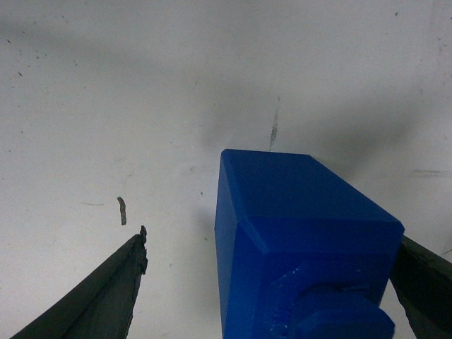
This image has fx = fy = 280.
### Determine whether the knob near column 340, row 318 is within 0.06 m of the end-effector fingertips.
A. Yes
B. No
A. Yes

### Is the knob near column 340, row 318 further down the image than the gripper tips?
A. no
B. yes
B. yes

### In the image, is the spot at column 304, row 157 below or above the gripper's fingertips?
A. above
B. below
A. above

